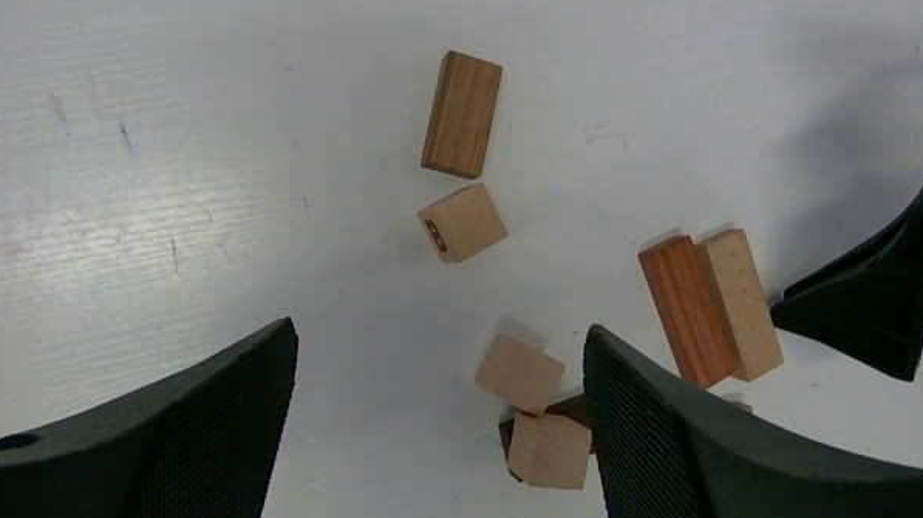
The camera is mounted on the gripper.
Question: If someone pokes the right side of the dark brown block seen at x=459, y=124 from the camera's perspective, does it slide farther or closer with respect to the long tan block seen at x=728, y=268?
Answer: farther

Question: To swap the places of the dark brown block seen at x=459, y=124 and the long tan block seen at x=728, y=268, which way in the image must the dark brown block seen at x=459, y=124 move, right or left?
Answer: right

